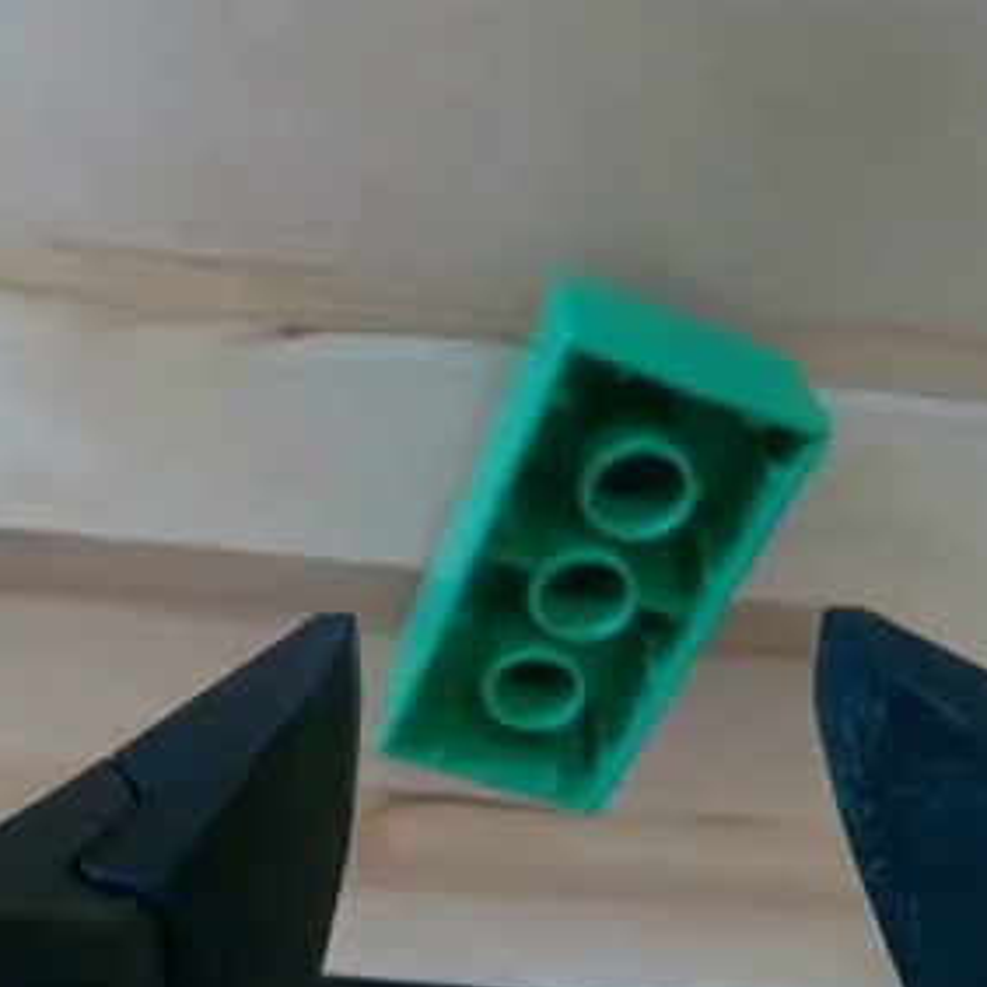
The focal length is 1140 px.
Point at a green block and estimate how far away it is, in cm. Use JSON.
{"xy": [663, 428], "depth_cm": 13.1}
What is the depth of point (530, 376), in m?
0.137
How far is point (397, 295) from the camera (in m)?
0.140
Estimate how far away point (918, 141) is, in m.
0.130
